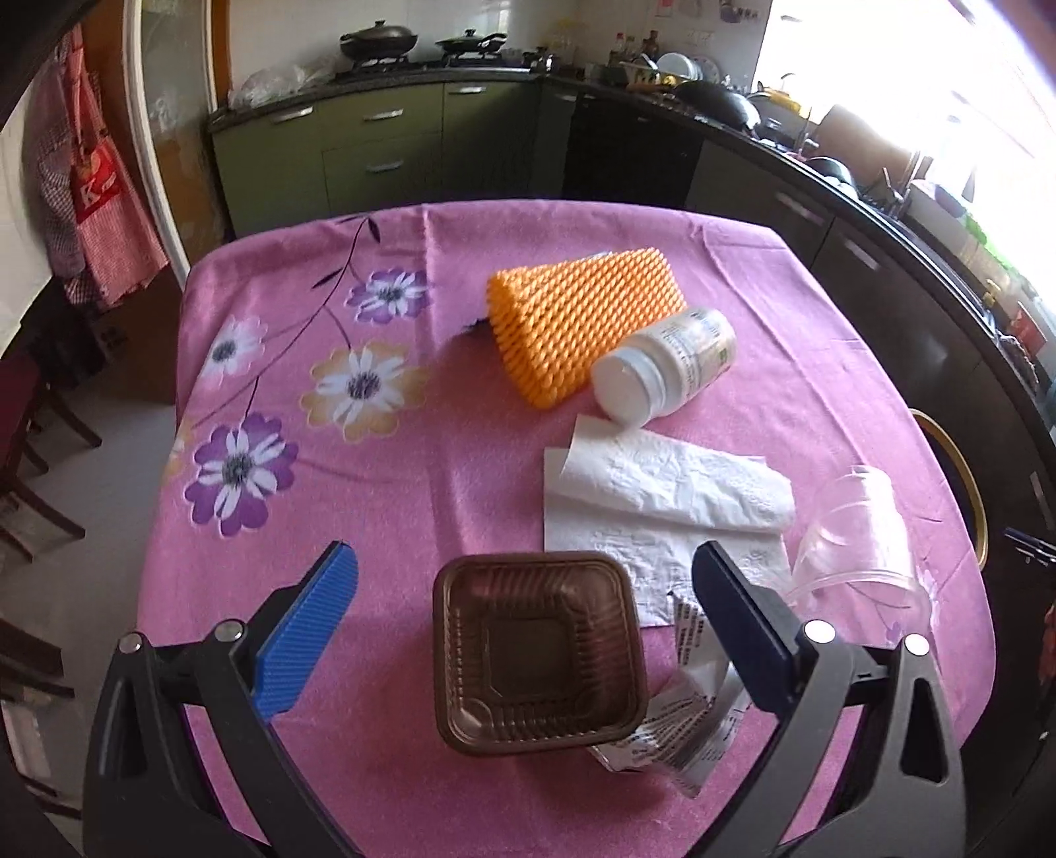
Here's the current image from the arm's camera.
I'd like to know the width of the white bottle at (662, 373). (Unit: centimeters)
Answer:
4.2 cm
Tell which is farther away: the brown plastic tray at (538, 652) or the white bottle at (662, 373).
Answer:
the white bottle
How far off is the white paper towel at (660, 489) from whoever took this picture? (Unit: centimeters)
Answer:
17.9 cm
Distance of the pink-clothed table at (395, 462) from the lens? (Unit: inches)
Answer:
7.3 in
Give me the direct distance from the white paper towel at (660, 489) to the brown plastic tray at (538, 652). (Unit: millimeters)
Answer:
90 mm
